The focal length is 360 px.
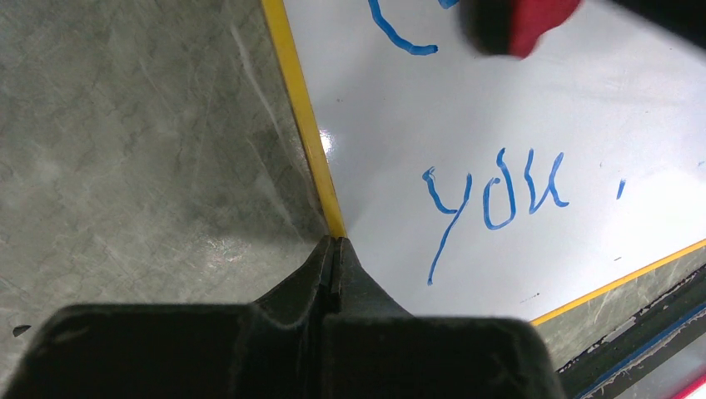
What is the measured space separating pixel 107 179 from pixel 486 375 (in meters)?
0.13

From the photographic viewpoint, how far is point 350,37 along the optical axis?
0.12m

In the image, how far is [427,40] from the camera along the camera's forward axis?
125 mm

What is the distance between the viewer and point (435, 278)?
185mm

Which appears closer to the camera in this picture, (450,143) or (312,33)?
(312,33)

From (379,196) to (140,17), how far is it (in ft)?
0.33

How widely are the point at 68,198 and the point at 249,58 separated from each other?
0.241ft

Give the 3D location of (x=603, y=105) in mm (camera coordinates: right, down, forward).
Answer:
(118, -45, 167)

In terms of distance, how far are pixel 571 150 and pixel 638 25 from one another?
0.06m

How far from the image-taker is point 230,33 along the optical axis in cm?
10.7

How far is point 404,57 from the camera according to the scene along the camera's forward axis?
0.412 feet

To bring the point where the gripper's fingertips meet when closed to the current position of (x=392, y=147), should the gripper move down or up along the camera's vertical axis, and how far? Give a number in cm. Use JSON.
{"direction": "up", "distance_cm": 3.9}

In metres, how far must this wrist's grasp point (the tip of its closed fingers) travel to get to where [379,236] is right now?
0.02

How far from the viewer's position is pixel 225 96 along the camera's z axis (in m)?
0.12

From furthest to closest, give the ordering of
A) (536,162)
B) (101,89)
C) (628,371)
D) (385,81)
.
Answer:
(628,371), (536,162), (385,81), (101,89)

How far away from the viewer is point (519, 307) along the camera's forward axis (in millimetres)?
223

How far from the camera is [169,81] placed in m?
0.11

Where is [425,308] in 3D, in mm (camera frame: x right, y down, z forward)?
(39, 58, 194)

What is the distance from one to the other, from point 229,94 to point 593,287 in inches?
10.05

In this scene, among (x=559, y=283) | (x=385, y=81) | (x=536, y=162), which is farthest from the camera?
(x=559, y=283)

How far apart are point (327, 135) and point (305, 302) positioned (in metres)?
0.07

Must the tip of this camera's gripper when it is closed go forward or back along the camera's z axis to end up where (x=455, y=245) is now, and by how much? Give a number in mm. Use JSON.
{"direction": "forward", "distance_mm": 29}

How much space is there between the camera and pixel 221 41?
0.353 feet

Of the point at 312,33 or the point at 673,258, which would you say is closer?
the point at 312,33

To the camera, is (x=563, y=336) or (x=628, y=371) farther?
(x=628, y=371)

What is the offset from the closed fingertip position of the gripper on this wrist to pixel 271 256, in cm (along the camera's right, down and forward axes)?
(-2.7, 0.5, 0.1)

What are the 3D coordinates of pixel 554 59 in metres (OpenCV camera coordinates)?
(0.083, -0.059, 0.146)
